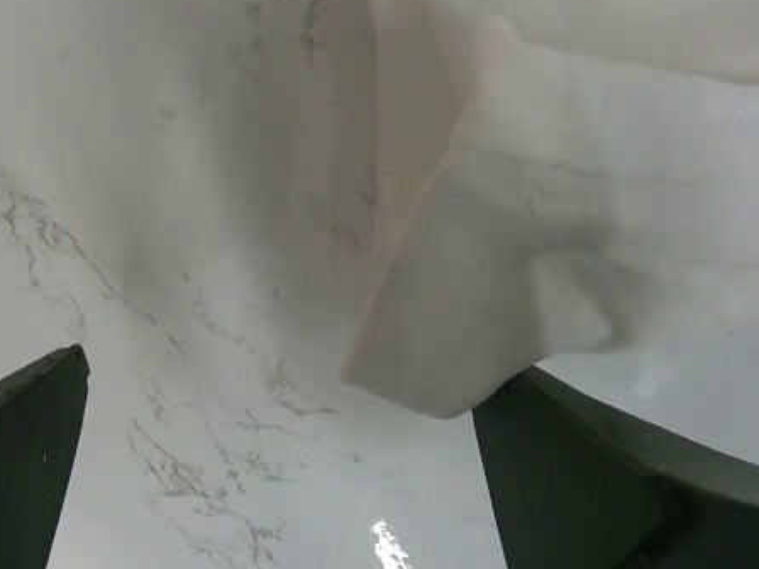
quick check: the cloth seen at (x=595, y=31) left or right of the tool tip right
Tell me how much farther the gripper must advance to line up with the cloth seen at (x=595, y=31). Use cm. 2.1
